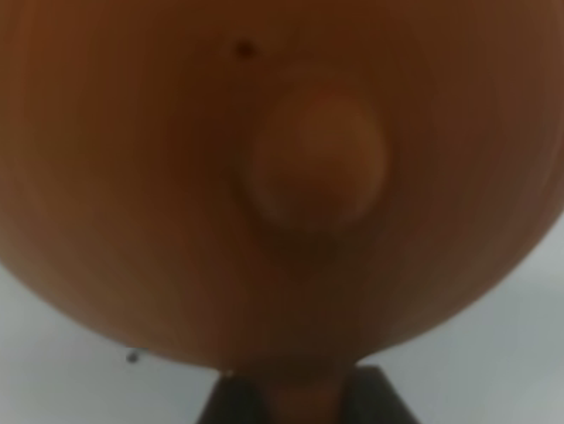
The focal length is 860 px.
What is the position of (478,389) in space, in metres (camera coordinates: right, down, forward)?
(0.061, 0.055, 0.271)

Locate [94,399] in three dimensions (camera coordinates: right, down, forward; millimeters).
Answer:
(-53, 52, 243)

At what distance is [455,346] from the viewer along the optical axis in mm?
263

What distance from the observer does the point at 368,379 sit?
0.112m

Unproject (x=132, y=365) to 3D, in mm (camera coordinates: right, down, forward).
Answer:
(-42, 43, 240)

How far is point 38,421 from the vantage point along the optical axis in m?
0.242

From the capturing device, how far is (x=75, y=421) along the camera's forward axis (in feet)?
0.801

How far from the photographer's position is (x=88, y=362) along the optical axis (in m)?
0.238

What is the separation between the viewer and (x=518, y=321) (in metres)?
0.266

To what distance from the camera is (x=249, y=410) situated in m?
0.102

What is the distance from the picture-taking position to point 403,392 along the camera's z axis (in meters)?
0.263

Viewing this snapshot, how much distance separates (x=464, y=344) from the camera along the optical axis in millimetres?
264
